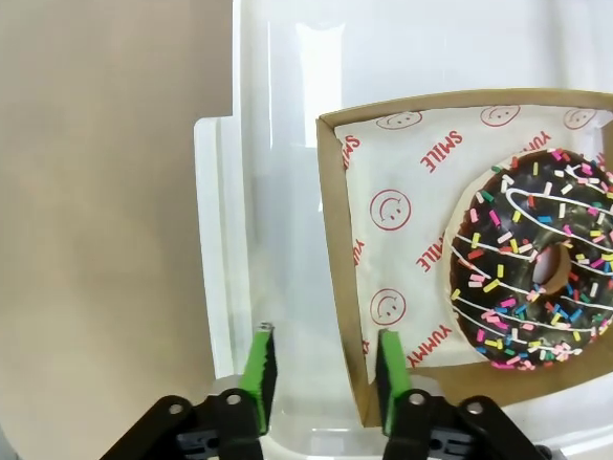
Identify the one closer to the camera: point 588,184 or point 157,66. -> Point 588,184 is closest.
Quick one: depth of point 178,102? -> The depth is 16.8 centimeters.
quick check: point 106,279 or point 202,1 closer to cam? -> Point 202,1, I think.
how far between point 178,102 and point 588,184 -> I'd say 18.1 centimeters.
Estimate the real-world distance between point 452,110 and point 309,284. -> Just about 9.8 centimeters.
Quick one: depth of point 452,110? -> Somewhere near 14.7 centimeters.
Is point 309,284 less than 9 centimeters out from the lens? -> no
